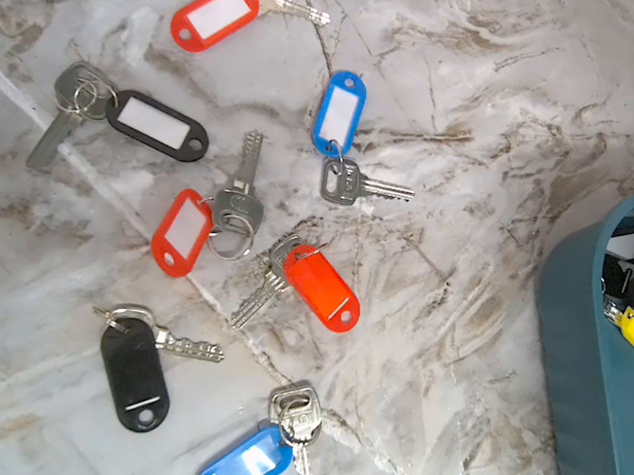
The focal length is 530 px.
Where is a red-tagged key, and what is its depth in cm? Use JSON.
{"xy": [185, 229], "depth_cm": 23.8}
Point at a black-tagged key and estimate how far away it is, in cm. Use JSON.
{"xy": [128, 343], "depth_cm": 23.7}
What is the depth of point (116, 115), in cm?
24.9
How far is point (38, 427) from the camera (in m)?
0.225
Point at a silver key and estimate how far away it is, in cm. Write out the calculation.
Position in the image: (238, 206)
Endpoints: (233, 259), (244, 138)
Size in pixels = sqrt((244 - 233)**2 + (259 - 138)**2) = 121 px
Physical size ~ 5.8 cm
Distance = focal length * physical size / size in pixels = 530 * 5.8 / 121 = 25.4 cm
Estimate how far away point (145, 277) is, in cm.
24.7
